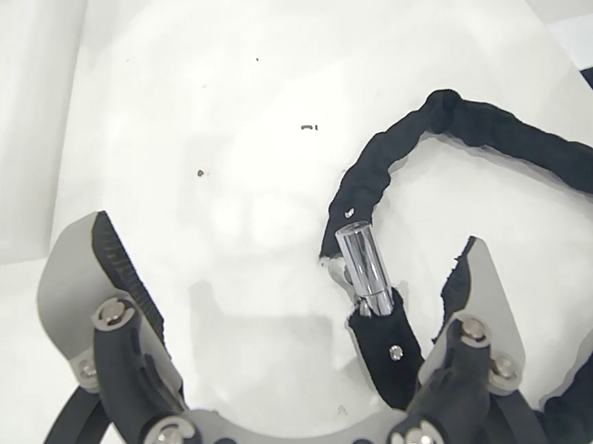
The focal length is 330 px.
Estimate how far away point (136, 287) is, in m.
0.101
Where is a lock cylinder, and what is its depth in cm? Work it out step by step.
Location: (362, 268)
Opposite edges: (351, 224), (381, 315)
Size in the image = sqrt((381 - 351)**2 + (315 - 224)**2) = 96 px
Real size ~ 4.9 cm
Depth = focal length * real size / size in the image = 330 * 4.9 / 96 = 16.8 cm
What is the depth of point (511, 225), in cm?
20.0
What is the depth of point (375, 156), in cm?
20.5
